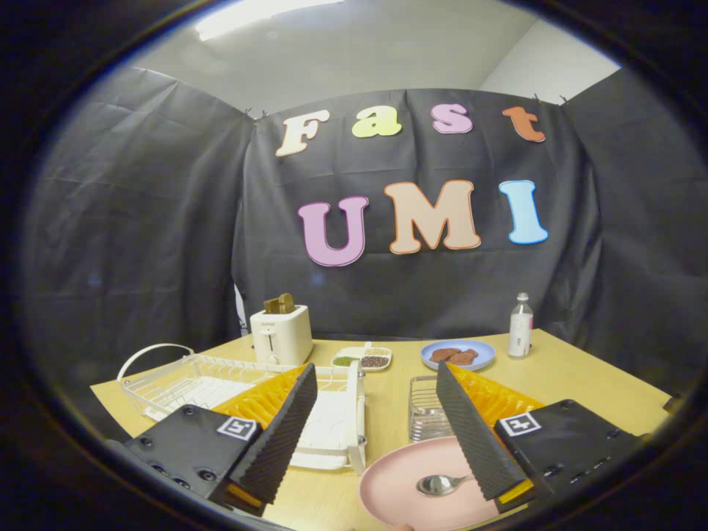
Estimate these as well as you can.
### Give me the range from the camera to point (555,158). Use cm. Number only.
81.9

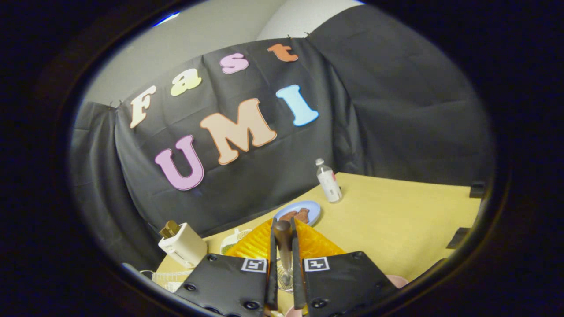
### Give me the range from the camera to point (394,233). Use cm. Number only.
24.6

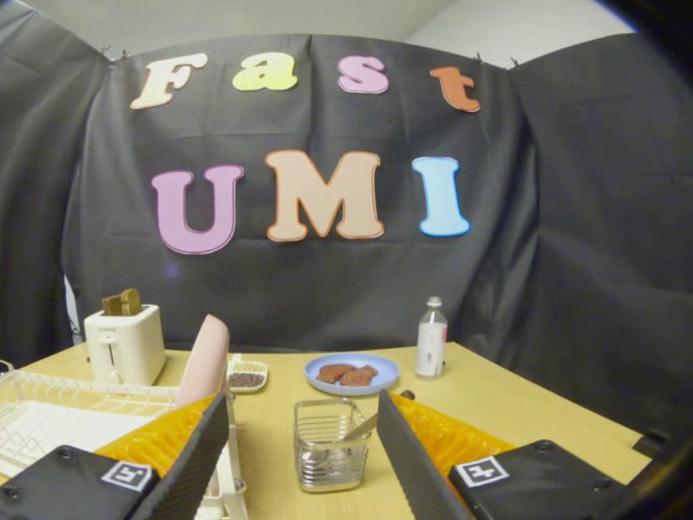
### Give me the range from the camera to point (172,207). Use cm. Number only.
83.9

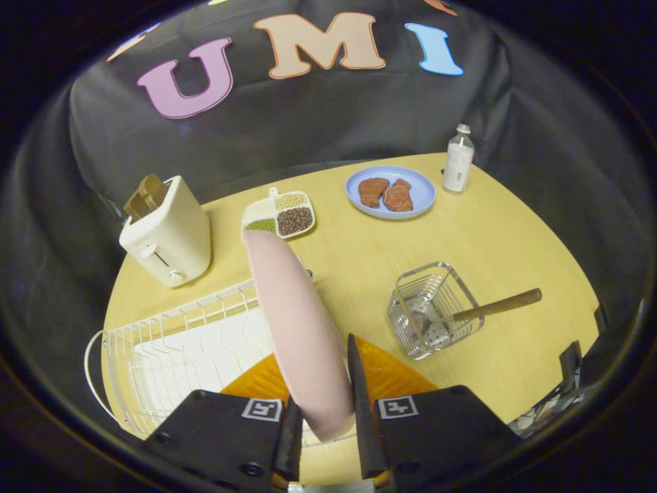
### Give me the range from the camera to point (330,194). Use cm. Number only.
56.0

